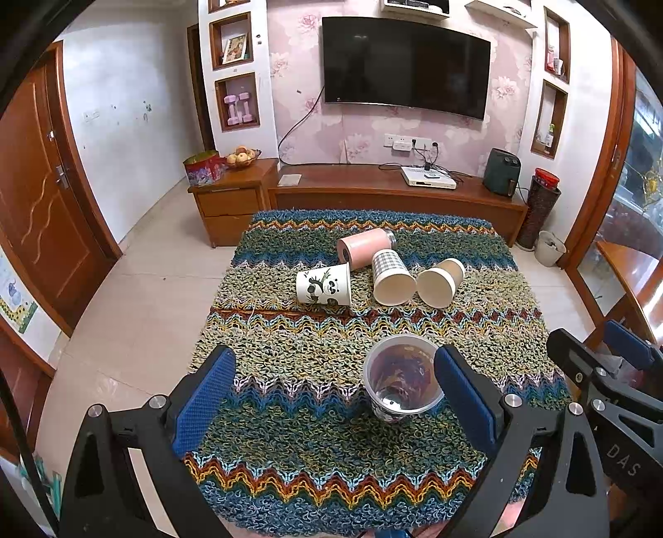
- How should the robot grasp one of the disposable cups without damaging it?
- It should close its fingers gently around the sides of the cup, using only light force so that the thin wall is not crushed.
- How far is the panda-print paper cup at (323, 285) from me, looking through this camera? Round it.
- 0.40 m
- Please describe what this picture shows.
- The picture shows a living room seen from a robotic gripper's camera, with several cups and an open container resting on a colourful patterned cloth in front of a wooden cabinet and a wall-mounted television.
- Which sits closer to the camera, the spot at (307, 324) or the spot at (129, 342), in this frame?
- The spot at (307, 324)
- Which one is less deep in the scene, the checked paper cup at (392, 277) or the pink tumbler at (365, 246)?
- The checked paper cup
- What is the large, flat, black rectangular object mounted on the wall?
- It is a flat-screen television.
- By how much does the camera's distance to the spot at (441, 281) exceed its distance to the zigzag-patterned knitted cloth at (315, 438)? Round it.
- 0.11 m
